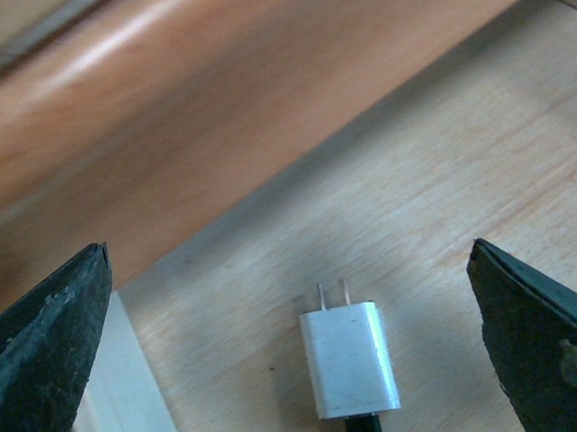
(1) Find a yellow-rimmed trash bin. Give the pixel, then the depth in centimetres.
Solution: I can't answer that: there isn't a yellow-rimmed trash bin in the photo.
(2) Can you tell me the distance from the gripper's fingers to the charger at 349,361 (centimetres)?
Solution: About 13.0cm straight-line.
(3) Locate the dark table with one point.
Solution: I don't see the dark table anywhere in the frame.
